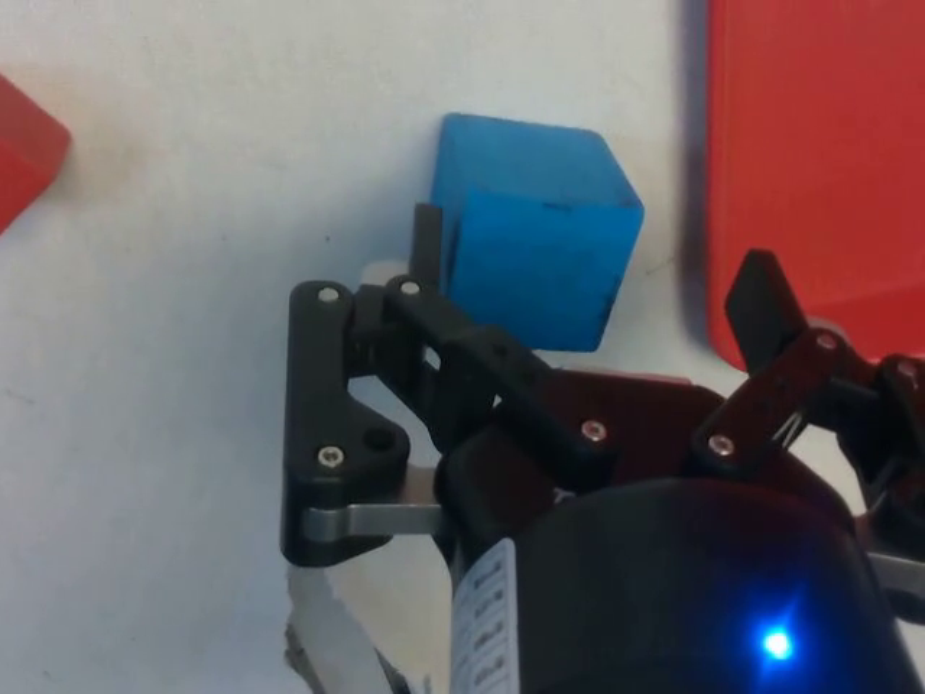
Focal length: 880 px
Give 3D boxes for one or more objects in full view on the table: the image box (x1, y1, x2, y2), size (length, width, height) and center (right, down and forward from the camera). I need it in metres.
1. blue cube: [431, 114, 643, 351]; [0.049, 0.047, 0.053]; [0.016, -0.035, 0.256] m

